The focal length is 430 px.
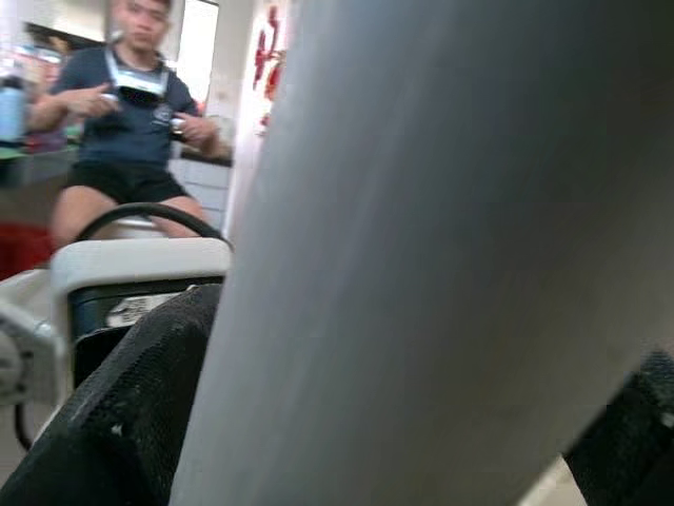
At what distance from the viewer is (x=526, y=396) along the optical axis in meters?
0.049

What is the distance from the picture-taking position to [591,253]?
1.62 inches

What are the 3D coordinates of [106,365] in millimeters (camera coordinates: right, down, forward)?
(-35, 18, 65)

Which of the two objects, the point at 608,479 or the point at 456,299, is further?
the point at 608,479

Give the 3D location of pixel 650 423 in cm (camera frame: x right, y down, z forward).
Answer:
(4.3, 2.4, 5.9)

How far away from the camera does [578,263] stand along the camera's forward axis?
0.041 metres

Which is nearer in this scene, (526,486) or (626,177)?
(626,177)

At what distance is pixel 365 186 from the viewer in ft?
0.133

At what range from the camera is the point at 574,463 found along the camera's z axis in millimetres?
69

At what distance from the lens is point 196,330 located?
71mm

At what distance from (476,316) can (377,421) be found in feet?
0.056

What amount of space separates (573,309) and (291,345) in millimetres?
31

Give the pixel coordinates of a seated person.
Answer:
(127, 117)

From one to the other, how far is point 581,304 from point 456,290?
14 millimetres

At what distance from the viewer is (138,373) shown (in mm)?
60

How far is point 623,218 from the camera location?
0.131 feet

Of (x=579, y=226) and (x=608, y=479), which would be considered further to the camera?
(x=608, y=479)
